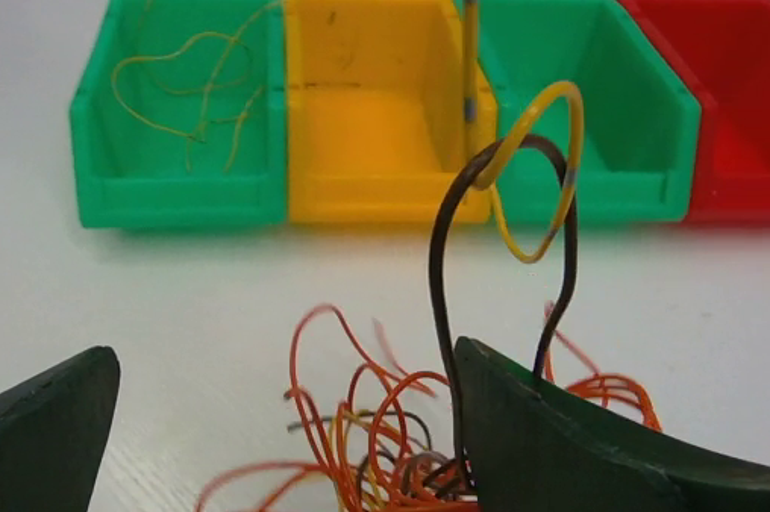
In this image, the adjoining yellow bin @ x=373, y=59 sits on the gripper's right.
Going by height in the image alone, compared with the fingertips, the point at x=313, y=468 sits lower.
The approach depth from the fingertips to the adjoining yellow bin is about 34 centimetres.
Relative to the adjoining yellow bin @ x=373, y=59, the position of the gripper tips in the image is lower.
